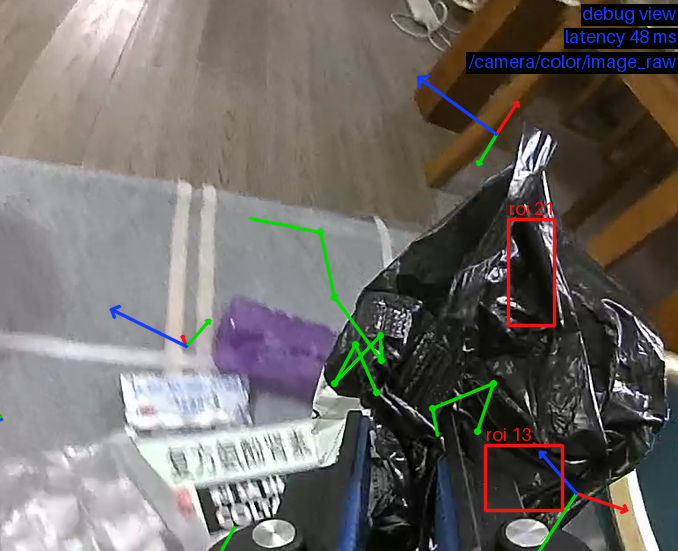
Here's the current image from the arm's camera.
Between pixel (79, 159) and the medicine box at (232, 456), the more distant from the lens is pixel (79, 159).
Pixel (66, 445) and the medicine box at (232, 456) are 6.8 cm apart.
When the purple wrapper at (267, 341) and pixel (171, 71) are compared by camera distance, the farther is pixel (171, 71).
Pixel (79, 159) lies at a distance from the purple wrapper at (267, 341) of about 46.9 cm.
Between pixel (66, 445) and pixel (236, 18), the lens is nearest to pixel (66, 445).
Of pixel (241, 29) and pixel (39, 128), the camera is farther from pixel (241, 29).
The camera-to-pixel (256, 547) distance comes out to 7.4 cm.
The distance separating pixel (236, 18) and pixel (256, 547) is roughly 102.8 cm.
